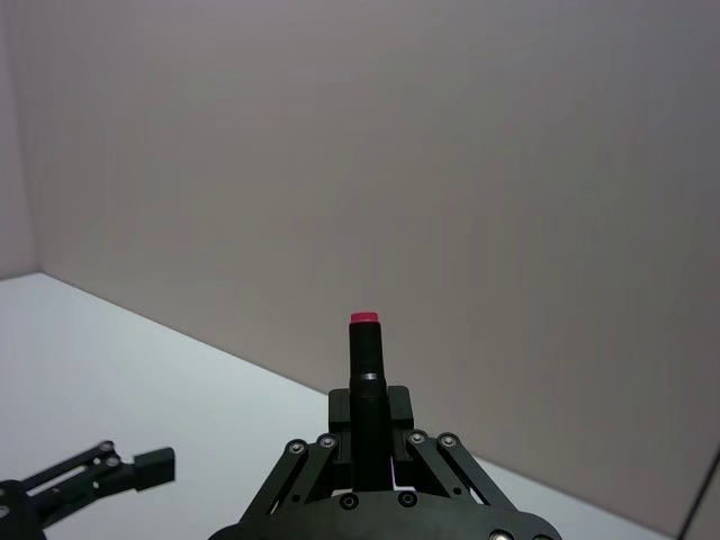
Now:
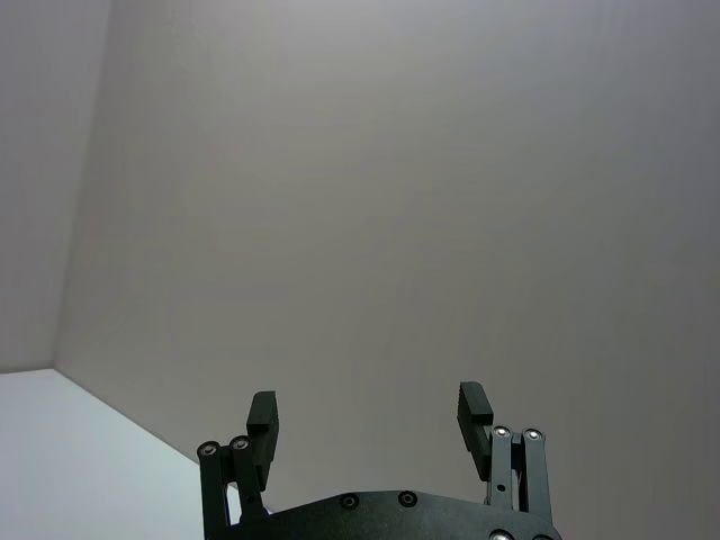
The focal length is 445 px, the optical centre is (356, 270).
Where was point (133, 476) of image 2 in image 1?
[151, 362]
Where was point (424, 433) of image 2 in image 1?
[424, 293]
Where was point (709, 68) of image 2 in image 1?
out of view
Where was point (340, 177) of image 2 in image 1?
[311, 30]
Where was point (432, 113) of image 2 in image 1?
out of view
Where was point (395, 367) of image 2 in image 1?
[391, 234]
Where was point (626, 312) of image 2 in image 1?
[625, 155]
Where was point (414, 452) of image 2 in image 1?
[416, 311]
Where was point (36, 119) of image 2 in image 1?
out of view
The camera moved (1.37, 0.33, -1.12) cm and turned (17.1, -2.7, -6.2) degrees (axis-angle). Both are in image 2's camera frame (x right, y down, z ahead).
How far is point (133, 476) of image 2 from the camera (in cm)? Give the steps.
Same point in image 1: (151, 362)
Lens distortion: small
Without the rotation = (151, 362) rotated by (-17.1, 2.7, 6.2) degrees = (139, 485)
Disparity in y = 485 − 476 = 9 px, too small to triangulate
Depth ≈ 52.2 cm
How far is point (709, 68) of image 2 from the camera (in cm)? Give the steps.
Same point in image 1: out of view, so can't triangulate
Depth ≈ 31.5 cm
